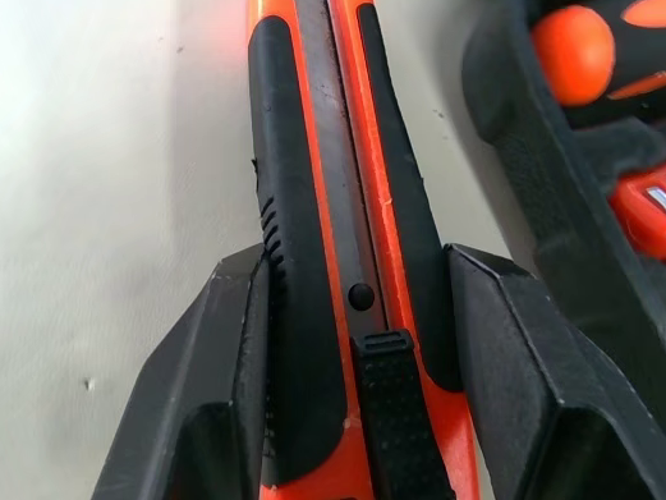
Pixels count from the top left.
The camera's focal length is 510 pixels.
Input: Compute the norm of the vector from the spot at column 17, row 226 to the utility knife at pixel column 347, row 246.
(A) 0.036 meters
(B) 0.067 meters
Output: (B) 0.067 meters
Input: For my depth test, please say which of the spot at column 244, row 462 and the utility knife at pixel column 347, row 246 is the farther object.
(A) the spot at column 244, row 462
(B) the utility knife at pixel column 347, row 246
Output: (B) the utility knife at pixel column 347, row 246
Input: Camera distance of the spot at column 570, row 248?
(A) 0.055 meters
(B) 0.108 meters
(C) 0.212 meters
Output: (B) 0.108 meters
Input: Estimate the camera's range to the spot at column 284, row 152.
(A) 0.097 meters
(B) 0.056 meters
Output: (A) 0.097 meters
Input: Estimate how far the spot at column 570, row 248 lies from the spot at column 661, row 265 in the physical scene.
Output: 0.018 meters
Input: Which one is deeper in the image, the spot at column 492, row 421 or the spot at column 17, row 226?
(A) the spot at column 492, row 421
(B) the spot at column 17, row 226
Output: (B) the spot at column 17, row 226
